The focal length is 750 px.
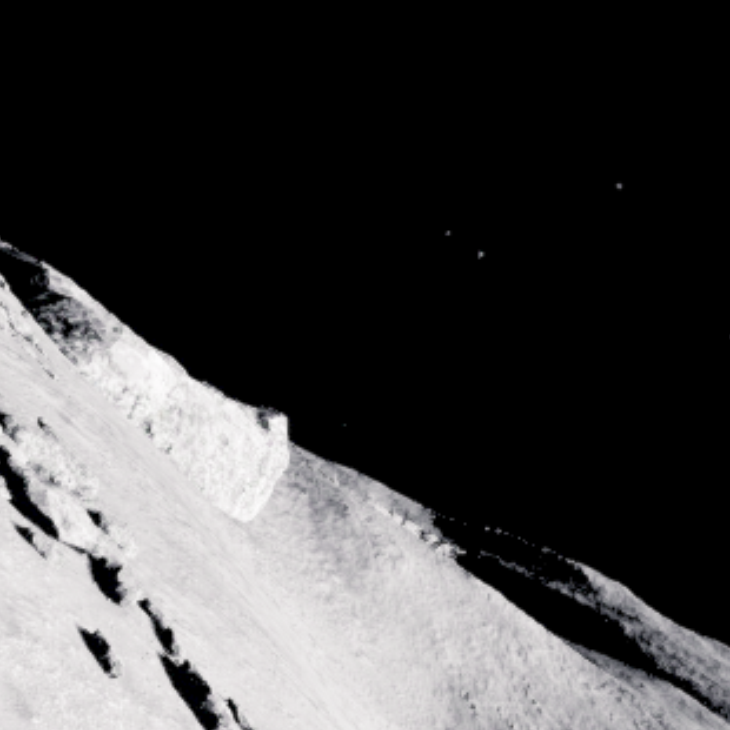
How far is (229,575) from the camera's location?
83.7 ft

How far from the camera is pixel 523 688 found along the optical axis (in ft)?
213

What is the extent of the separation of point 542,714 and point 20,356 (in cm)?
5521

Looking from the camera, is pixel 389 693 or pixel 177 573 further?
pixel 389 693

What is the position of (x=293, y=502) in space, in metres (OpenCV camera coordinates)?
(-6.54, 12.36, 65.64)

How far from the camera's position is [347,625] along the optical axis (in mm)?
50943

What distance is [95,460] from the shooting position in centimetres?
1906

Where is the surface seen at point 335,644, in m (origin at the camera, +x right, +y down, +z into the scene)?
(-1.95, 17.38, 45.71)

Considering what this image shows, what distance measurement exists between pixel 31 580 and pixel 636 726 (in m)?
80.4

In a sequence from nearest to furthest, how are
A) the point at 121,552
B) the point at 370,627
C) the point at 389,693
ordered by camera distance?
the point at 121,552
the point at 389,693
the point at 370,627

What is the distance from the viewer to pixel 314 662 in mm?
35146

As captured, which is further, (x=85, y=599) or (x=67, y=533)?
(x=67, y=533)

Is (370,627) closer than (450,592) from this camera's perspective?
Yes

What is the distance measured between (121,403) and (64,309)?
225 inches

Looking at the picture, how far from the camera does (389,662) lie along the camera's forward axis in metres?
51.6

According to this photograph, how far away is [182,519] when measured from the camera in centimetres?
2598

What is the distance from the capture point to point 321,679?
31580 millimetres

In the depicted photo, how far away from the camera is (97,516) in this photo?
43.5 feet

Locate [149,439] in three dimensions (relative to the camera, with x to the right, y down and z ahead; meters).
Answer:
(-12.20, 4.29, 41.46)

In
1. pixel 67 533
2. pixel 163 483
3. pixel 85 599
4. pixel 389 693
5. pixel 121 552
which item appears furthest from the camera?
pixel 389 693

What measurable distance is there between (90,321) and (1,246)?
841cm

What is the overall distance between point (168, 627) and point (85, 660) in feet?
12.4

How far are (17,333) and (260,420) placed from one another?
25549 millimetres
